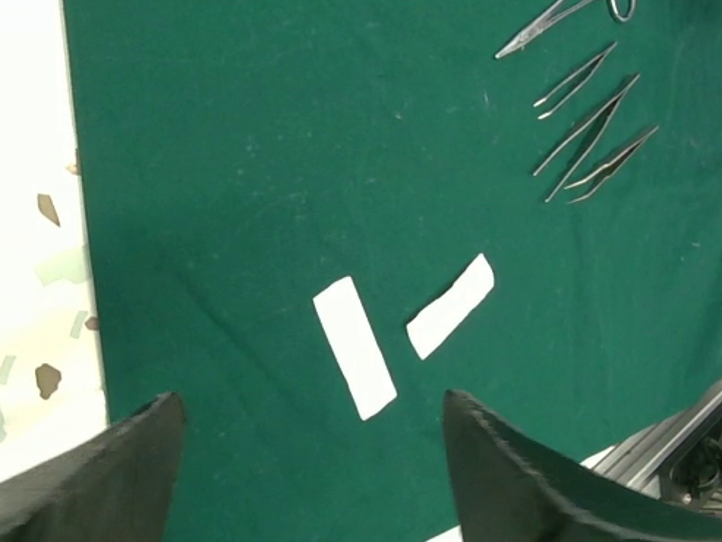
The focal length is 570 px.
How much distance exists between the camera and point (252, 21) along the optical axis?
240 mm

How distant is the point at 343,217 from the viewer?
0.27 meters

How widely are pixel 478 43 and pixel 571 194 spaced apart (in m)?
0.12

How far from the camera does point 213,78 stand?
0.23 m

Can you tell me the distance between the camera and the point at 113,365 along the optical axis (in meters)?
0.21

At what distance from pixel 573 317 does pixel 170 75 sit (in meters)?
0.29

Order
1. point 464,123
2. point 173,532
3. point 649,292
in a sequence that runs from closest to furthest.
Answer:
point 173,532 → point 464,123 → point 649,292

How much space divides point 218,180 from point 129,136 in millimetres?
38

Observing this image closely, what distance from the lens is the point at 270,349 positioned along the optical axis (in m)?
0.25

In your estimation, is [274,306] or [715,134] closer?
[274,306]

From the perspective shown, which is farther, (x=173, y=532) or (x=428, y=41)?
(x=428, y=41)

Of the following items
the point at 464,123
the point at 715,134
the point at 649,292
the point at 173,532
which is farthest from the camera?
the point at 715,134

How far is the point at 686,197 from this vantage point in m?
0.48

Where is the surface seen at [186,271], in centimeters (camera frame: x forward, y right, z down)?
(22.6, -7.0, 0.0)

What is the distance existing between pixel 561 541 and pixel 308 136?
0.705 feet

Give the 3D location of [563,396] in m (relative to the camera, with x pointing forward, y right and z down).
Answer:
(0.387, 0.137, 0.085)

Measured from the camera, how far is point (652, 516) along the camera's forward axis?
6.9cm

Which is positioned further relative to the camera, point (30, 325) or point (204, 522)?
point (204, 522)

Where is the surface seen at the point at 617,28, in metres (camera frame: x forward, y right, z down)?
(0.408, 0.178, -0.168)

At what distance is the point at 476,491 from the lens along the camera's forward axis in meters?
0.11

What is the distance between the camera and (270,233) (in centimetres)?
24.8

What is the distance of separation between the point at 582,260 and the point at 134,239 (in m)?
0.30

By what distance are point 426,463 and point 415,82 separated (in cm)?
20.2
